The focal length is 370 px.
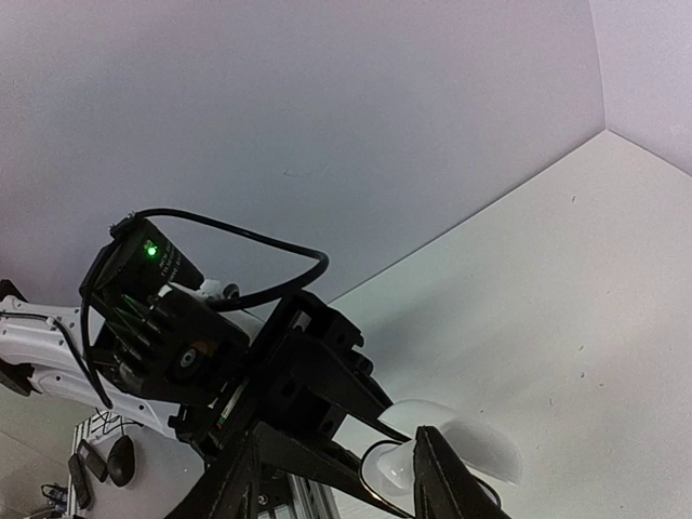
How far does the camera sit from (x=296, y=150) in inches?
17.66

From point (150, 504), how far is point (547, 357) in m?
0.631

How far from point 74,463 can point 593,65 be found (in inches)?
50.98

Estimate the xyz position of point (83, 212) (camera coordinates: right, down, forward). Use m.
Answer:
(-0.333, -0.062, 0.405)

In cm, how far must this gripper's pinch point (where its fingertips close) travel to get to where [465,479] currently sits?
3.9

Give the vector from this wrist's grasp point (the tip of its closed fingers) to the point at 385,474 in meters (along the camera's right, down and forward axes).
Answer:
(0.017, 0.023, 0.022)

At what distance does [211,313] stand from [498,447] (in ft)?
0.331

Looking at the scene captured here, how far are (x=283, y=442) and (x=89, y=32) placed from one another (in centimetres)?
43.8

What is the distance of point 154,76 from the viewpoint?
13.64 inches

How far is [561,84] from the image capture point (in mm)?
489

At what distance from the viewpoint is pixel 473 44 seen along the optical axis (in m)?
0.422

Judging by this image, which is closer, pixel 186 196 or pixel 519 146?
pixel 186 196

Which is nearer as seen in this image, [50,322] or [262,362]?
[262,362]

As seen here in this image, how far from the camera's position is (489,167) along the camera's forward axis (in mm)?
544

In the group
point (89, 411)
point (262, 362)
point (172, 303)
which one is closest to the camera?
point (172, 303)

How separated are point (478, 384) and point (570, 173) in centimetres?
39.9

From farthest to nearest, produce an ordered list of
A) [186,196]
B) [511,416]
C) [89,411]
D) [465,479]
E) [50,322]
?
[89,411] > [186,196] > [511,416] > [50,322] > [465,479]

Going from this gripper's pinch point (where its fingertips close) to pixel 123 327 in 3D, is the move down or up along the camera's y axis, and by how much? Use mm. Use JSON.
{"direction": "up", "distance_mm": 31}

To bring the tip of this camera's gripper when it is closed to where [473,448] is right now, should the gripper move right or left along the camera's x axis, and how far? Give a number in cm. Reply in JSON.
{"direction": "right", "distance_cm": 4.2}

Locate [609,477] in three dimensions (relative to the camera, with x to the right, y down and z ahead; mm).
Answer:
(270, 217, 258)

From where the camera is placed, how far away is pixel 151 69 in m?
0.341

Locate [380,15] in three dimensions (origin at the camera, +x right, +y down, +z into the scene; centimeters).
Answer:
(4.9, -29.0, 37.5)

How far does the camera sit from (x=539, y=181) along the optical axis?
566mm

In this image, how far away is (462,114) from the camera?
1.570 ft

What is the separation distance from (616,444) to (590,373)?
0.090m

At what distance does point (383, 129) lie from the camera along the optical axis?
463mm

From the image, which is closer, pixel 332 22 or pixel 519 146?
pixel 332 22
